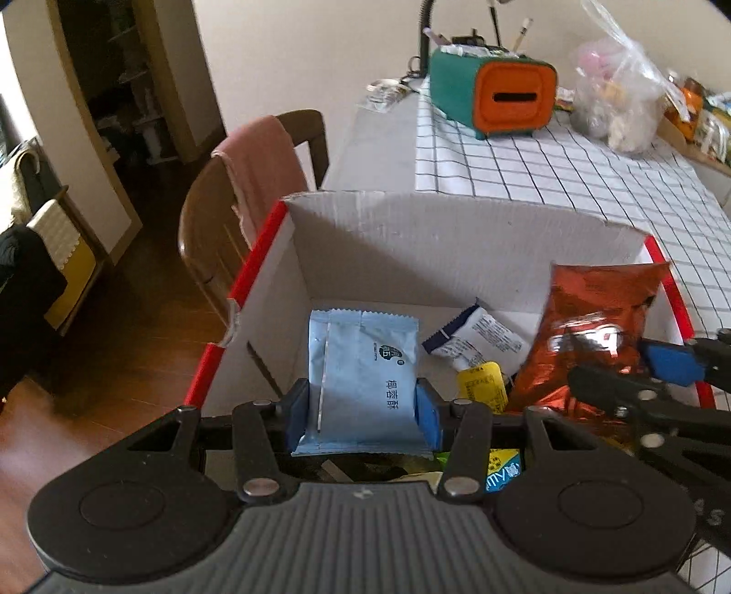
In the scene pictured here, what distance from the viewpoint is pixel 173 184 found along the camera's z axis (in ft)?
6.715

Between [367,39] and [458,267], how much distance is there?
805 mm

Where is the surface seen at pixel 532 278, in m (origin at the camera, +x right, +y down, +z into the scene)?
(0.136, -0.021, 0.247)

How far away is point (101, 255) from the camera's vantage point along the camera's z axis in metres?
1.329

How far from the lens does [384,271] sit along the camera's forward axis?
0.885 feet

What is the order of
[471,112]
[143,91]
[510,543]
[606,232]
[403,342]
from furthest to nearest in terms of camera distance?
[143,91] > [471,112] > [606,232] > [403,342] > [510,543]

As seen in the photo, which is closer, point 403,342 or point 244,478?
point 244,478

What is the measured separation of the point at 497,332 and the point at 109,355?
154.9cm

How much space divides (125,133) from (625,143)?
330.9 centimetres

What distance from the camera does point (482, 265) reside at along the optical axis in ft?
0.817

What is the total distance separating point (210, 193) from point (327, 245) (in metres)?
0.283

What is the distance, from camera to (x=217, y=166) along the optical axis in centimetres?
45.7

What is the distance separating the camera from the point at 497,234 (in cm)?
22.5

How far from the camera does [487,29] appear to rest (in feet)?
2.110

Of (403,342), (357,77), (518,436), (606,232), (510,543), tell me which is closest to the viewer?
(510,543)

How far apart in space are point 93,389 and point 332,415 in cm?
150.9

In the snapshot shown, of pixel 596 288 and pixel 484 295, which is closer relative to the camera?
pixel 596 288

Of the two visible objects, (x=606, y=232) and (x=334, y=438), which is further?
(x=606, y=232)

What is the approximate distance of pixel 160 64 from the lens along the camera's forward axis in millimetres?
1600

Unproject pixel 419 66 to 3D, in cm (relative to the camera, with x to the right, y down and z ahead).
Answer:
(13.9, -57.5, 67.5)

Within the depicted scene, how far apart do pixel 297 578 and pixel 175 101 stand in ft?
8.833

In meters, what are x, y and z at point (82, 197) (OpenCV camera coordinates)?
(-1.406, -0.538, 1.228)

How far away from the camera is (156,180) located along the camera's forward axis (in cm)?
214.2
